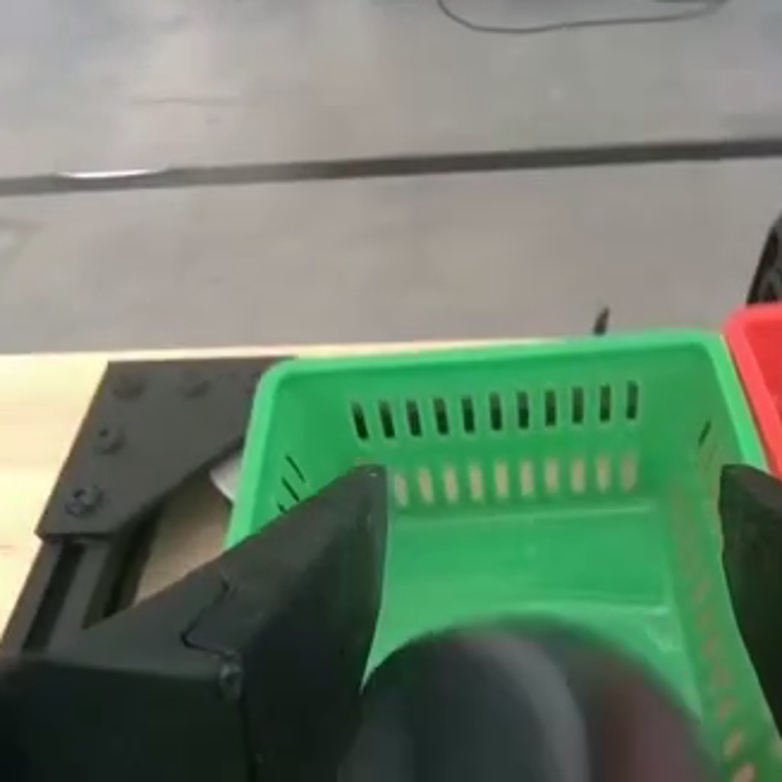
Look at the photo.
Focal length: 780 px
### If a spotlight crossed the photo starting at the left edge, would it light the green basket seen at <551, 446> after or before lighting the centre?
after

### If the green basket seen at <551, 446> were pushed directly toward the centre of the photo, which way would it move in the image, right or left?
left

